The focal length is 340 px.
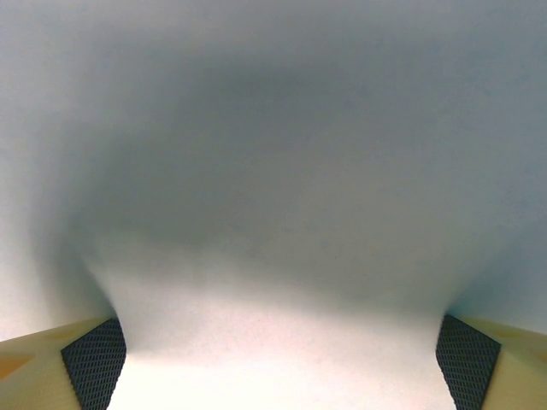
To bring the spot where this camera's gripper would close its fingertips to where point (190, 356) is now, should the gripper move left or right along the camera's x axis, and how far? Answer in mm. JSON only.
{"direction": "left", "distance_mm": 26}

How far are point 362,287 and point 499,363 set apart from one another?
0.104 ft

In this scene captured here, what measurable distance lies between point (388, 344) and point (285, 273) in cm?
3.7

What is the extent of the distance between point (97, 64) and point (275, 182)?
0.043 metres

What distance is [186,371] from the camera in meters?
0.097

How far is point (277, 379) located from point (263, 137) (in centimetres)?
7.1

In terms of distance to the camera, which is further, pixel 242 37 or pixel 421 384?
pixel 421 384

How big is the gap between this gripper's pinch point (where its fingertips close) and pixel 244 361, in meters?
0.014

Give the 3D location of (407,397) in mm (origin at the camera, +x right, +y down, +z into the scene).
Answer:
(40, 58, 101)

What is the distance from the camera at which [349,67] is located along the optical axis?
0.066 meters

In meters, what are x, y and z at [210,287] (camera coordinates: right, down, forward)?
(-0.016, 0.020, 0.086)

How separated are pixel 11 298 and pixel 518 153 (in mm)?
129

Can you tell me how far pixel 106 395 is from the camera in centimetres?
8.5

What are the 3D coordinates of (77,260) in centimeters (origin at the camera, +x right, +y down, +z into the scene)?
(-4.9, 1.3, 8.3)

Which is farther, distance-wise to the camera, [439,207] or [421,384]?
[421,384]

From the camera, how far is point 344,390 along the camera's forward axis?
100 millimetres

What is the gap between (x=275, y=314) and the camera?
3.51 inches

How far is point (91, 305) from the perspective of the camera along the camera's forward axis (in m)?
0.088

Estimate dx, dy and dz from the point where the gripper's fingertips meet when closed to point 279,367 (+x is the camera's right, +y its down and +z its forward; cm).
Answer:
(0.0, 1.2, 0.3)

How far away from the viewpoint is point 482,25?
0.063 meters

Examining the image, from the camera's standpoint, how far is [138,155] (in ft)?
0.238

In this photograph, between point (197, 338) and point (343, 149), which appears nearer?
point (343, 149)

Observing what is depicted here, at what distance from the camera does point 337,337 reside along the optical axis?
3.63 inches

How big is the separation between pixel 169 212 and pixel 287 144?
1.24 inches

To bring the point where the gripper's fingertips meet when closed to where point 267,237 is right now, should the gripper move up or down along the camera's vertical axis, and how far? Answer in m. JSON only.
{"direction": "up", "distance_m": 0.028}
